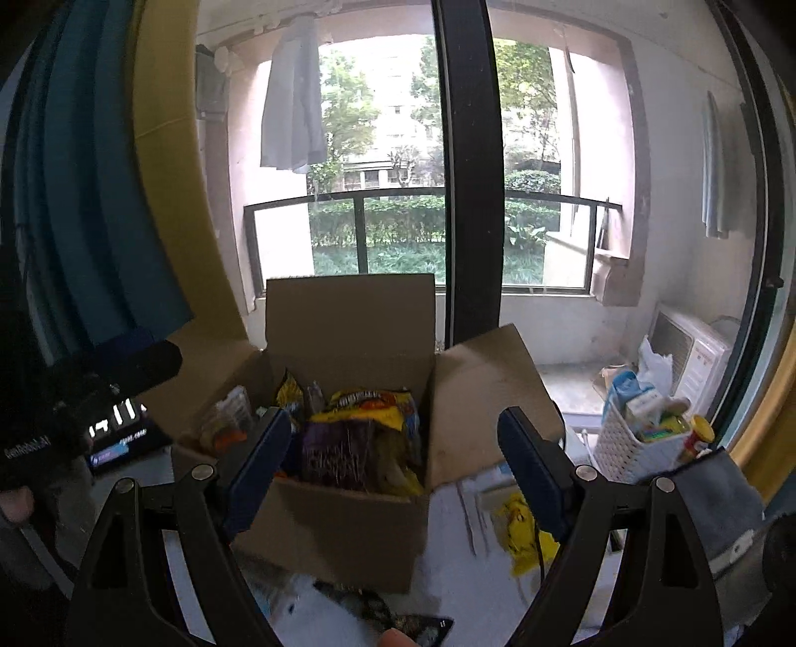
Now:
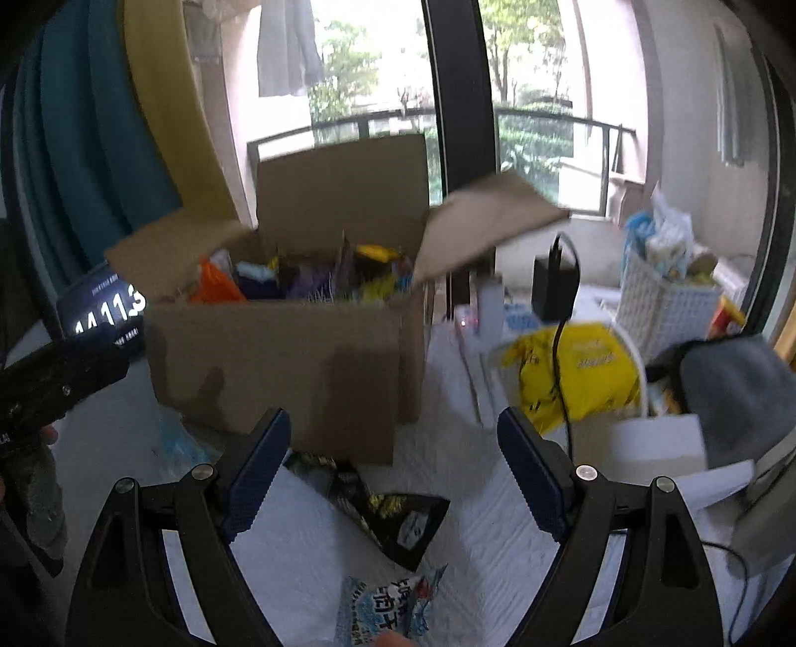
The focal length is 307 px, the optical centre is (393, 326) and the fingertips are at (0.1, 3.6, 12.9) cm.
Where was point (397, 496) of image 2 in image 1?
[415, 617]
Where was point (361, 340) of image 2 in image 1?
[389, 522]
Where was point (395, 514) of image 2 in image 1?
[414, 630]
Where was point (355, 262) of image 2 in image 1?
[374, 430]
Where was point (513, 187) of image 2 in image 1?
[516, 362]
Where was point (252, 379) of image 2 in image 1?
[290, 533]
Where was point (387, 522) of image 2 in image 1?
[409, 635]
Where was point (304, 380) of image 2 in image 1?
[338, 541]
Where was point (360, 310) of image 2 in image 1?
[389, 503]
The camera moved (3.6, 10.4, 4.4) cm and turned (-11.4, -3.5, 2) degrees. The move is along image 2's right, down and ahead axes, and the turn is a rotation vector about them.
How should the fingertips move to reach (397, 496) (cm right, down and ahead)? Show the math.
Match in image 1: (415, 617)
Lens distortion: too large to triangulate
Depth ≈ 17.2 cm
Right of the camera ≈ 0.3 cm
Down from the camera ≈ 10.7 cm
From the fingertips = (right, down, depth) − fingertips = (0.3, 10.7, 17.2) − (0.1, 3.6, 12.9) = (0.2, 7.1, 4.3) cm
Between the fingers? no
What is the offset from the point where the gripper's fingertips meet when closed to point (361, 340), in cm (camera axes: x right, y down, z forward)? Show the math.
Match in image 1: (389, 522)
Lens distortion: too large to triangulate
Depth ≈ 19.2 cm
Right of the camera = (x − centre x) × depth / focal length = (361 − 393) × 19.2 / 307 = -2.0 cm
Down from the camera = (y − centre y) × depth / focal length = (340 − 326) × 19.2 / 307 = 0.9 cm
From the fingertips = (right, down, depth) − fingertips = (-2.0, 0.9, 19.2) − (0.1, 3.6, 12.9) = (-2.1, -2.7, 6.3) cm
Between the fingers? no
